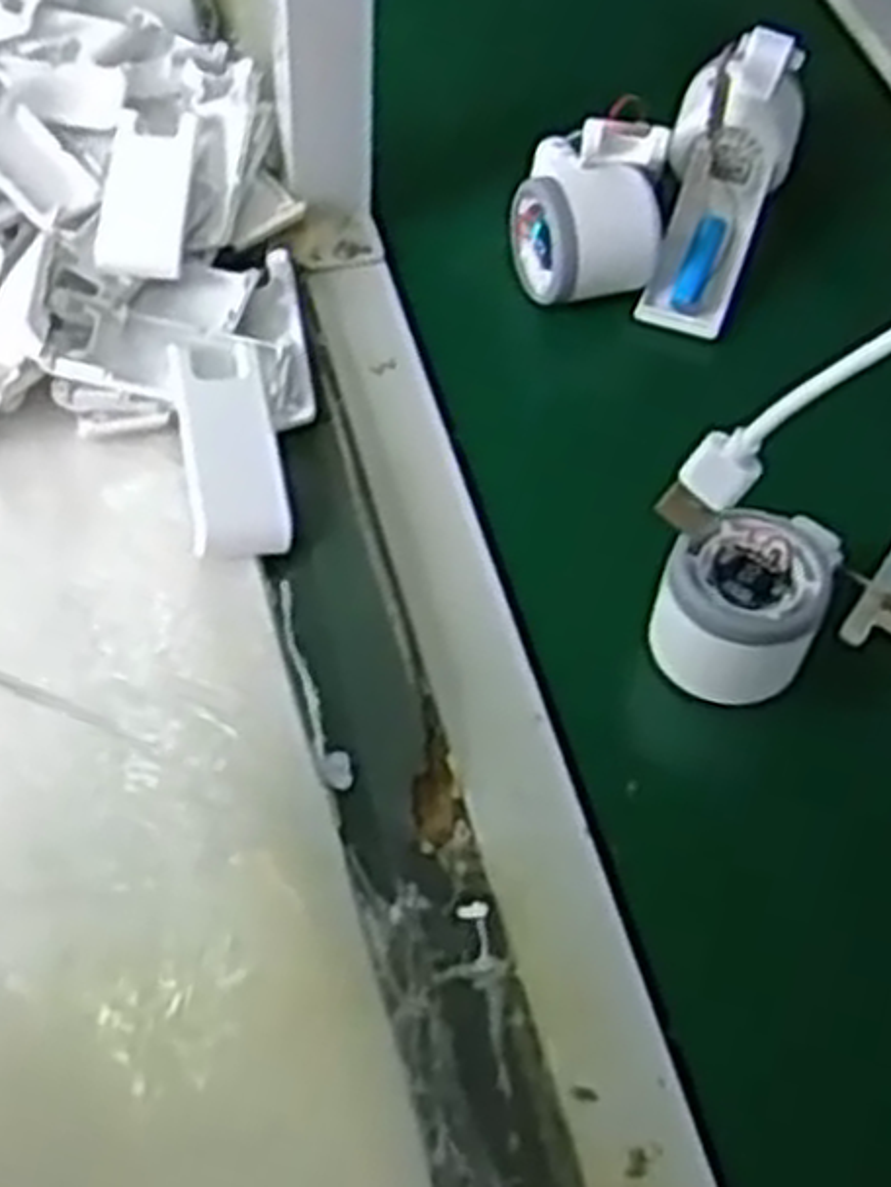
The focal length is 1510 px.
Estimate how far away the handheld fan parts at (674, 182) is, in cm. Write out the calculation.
Endpoints: (763, 25), (639, 321)
Physical size ≈ 15.5 cm
Apparent size = √((763 - 639)² + (321 - 25)²) = 321 px
Depth = focal length · physical size / apparent size = 1510 · 15.5 / 321 = 72.9 cm
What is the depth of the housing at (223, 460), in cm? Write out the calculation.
Endpoints: (213, 335), (246, 557)
Physical size ≈ 9.4 cm
Apparent size = √((246 - 213)² + (557 - 335)²) = 224 px
Depth = focal length · physical size / apparent size = 1510 · 9.4 / 224 = 63.4 cm
